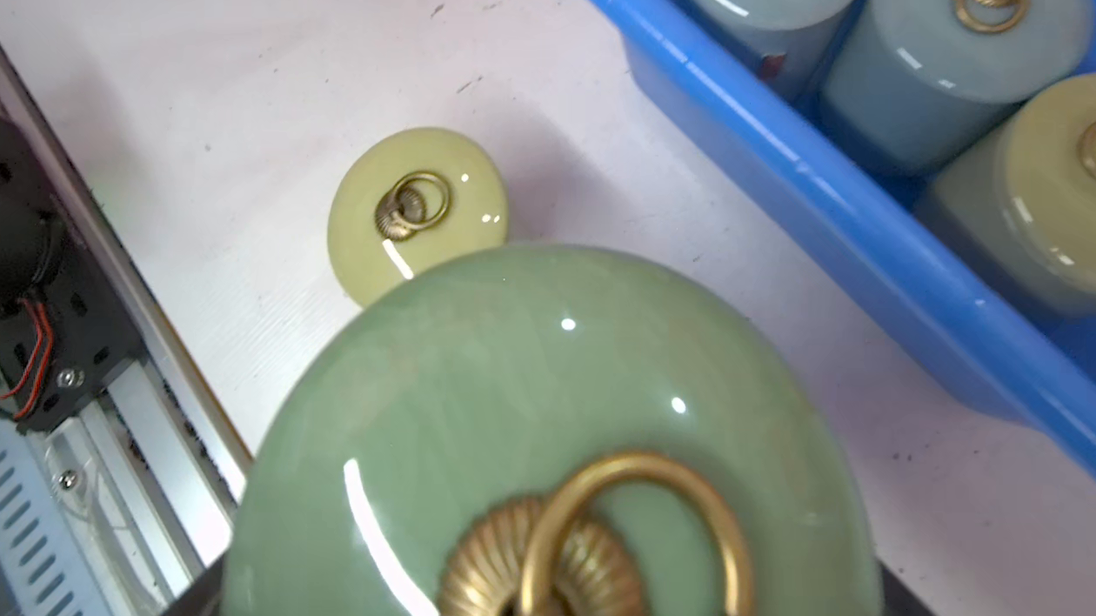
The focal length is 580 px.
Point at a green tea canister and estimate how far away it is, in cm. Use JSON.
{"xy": [518, 393], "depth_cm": 6.6}
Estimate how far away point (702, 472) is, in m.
0.064
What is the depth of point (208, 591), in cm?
7.5
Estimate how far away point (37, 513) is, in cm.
31.9
